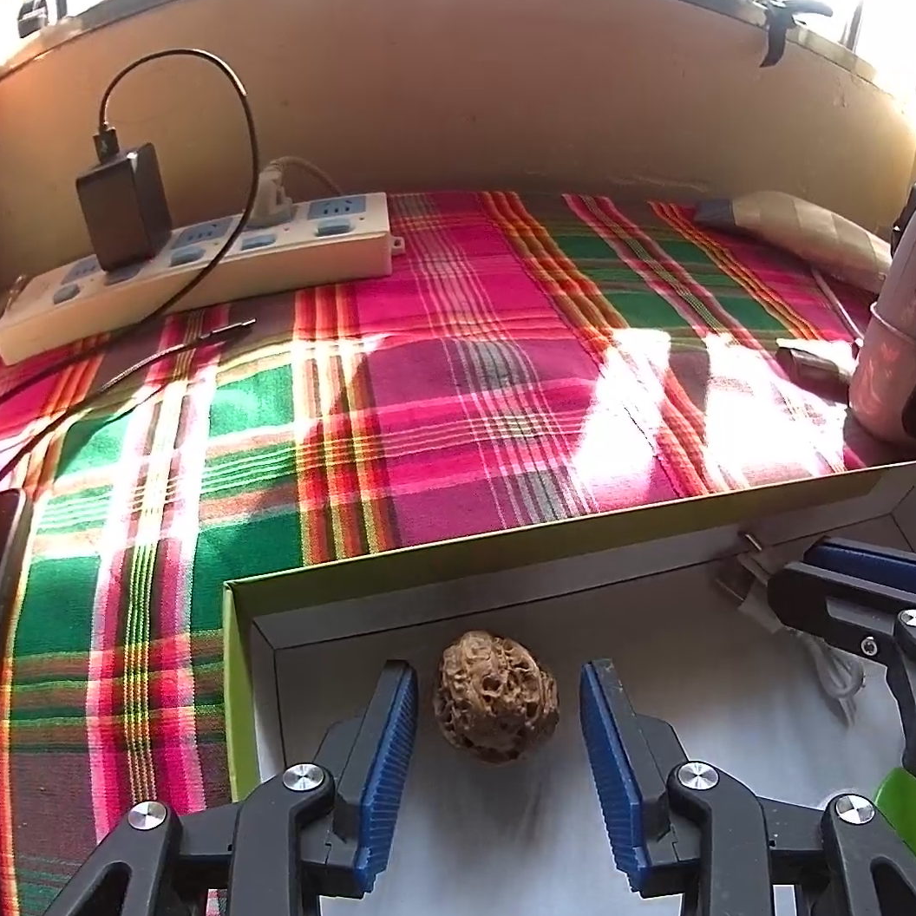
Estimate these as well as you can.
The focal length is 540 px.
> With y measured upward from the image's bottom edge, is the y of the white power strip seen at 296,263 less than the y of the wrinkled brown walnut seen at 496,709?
No
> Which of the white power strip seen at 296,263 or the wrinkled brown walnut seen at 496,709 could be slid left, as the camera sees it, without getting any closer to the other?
The white power strip
